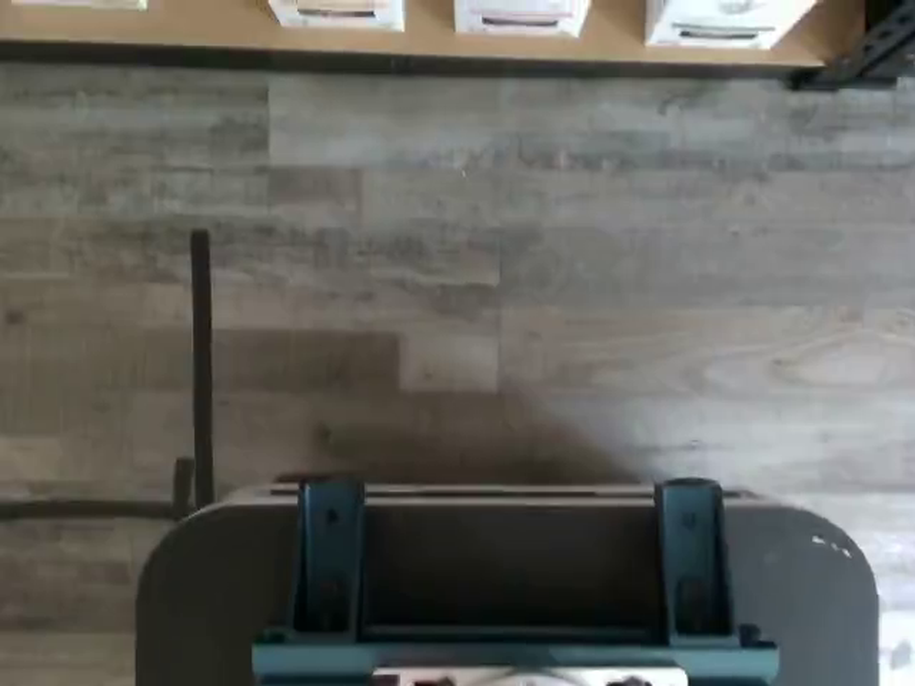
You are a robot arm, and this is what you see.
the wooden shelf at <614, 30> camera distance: 0.847 m.
